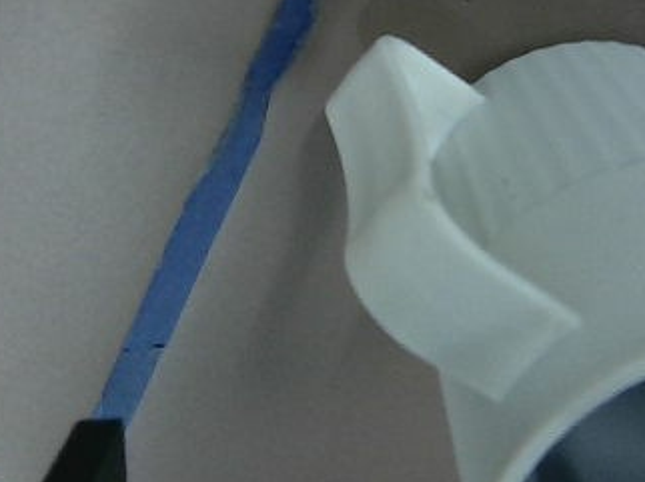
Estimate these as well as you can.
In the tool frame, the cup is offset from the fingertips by 2.8 centimetres right, 3.8 centimetres up and 2.4 centimetres back.
